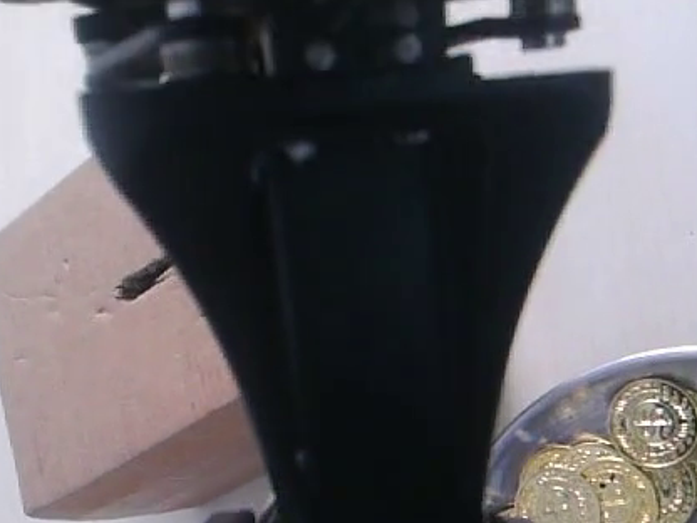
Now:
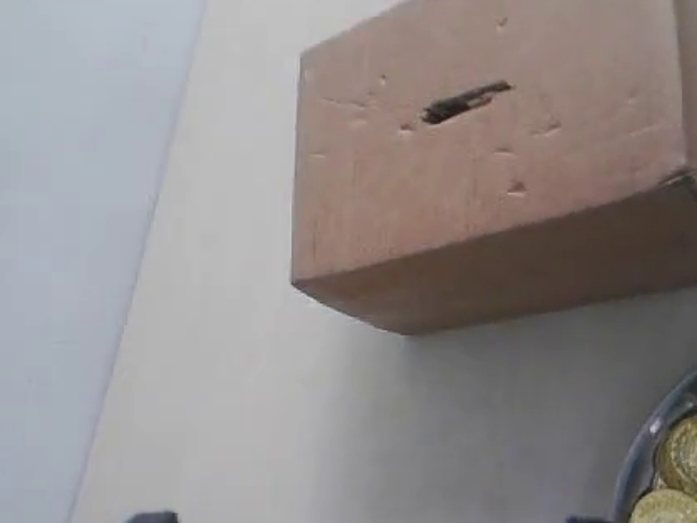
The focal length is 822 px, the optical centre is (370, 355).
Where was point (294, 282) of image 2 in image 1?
[30, 512]
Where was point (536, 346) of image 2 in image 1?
hidden
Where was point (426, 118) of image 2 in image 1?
[120, 295]
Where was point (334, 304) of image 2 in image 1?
[89, 515]
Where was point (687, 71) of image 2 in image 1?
hidden
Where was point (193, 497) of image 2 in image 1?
out of view
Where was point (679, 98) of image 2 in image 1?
hidden
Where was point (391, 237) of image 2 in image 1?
[119, 435]
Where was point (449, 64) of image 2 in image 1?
[127, 234]
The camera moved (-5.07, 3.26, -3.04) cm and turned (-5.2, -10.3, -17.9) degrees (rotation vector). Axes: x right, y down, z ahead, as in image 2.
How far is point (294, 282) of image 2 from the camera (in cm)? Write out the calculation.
Match in image 1: (30, 512)
Lens distortion: small
With the camera's turn undone = (30, 512) rotated by (5.2, 10.3, 17.9) degrees = (175, 348)
Shift in x = 175 − 294 = -119 px
Pixels from centre = 175 − 370 = -195 px
Depth = (focal length × move right − pixels from centre × move ahead) ÷ shift = (822 × (-5.07) − (-195) × (-3.04)) ÷ (-119) = (-4167.54 − 592.8) ÷ (-119) = -4760.34 ÷ (-119) = 40.0 cm
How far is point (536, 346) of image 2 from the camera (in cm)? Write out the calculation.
Match in image 1: hidden, so can't triangulate
Estimated depth ≈ 43.6 cm
